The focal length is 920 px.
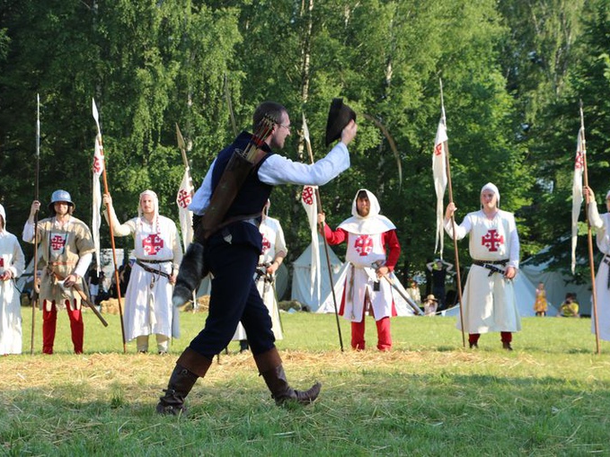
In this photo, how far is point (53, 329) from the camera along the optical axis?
1050 centimetres

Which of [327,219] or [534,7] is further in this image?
[534,7]

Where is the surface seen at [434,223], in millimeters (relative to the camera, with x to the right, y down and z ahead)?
(4379, -182, 31325)

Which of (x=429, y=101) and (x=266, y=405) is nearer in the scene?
(x=266, y=405)

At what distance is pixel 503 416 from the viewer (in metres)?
5.58

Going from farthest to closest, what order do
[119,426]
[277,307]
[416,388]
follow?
[277,307]
[416,388]
[119,426]

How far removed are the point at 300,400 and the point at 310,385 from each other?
3.88ft

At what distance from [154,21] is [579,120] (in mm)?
12659

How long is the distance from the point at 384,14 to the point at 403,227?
7.10 metres

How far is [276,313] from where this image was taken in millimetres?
10921

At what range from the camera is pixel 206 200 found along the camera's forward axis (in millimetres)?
5721

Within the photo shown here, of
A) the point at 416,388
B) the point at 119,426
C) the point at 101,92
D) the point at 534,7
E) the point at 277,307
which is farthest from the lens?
the point at 534,7

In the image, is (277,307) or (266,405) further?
(277,307)

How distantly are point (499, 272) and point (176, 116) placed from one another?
17813 millimetres

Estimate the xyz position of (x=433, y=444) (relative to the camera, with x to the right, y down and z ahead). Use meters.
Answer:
(0.67, 1.12, 4.79)

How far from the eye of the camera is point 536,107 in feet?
121

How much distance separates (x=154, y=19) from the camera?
25832 millimetres

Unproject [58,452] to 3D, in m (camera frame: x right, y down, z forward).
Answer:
(-1.19, 1.08, 4.48)

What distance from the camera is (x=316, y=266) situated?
34.9 ft

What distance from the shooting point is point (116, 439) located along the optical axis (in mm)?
4743

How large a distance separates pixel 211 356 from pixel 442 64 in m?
28.0

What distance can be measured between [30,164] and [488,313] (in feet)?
75.7

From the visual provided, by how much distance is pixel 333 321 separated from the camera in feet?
65.3
